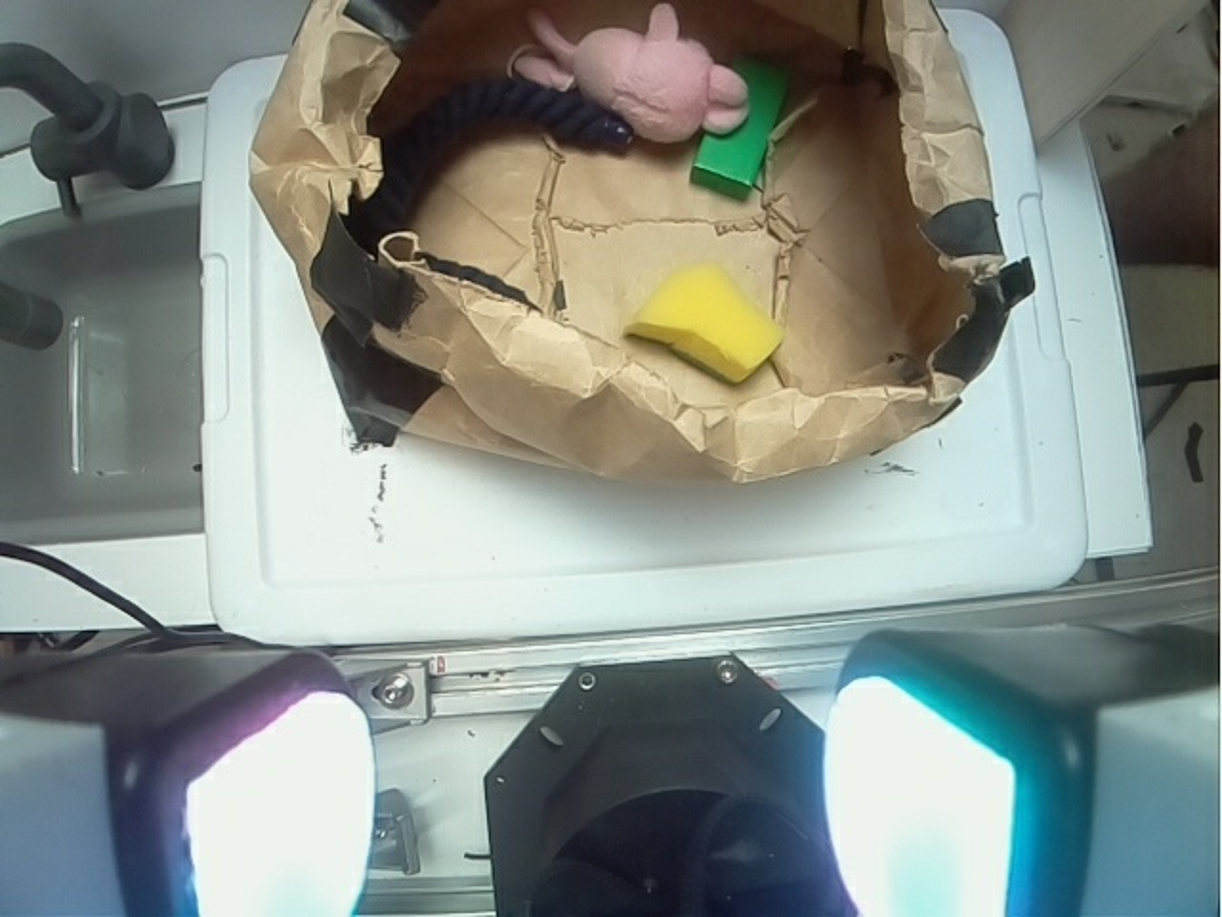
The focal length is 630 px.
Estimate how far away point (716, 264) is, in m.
0.30
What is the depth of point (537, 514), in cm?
29.2
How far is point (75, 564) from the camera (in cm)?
33.6
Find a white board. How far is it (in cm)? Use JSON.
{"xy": [631, 545], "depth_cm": 28.8}
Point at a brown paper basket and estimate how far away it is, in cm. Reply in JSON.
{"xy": [575, 409], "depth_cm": 18.8}
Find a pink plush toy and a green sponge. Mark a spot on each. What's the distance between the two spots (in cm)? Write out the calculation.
Pink plush toy: pixel (640, 79), depth ≈ 26.7 cm
Green sponge: pixel (743, 128), depth ≈ 28.4 cm
Offset in the image plane ≈ 5.1 cm
Depth offset = 28.4 - 26.7 = 1.7 cm
Straight-line distance = sqrt(offset in the image plane^2 + depth offset^2) = sqrt(5.1^2 + 1.7^2) = 5.4 cm
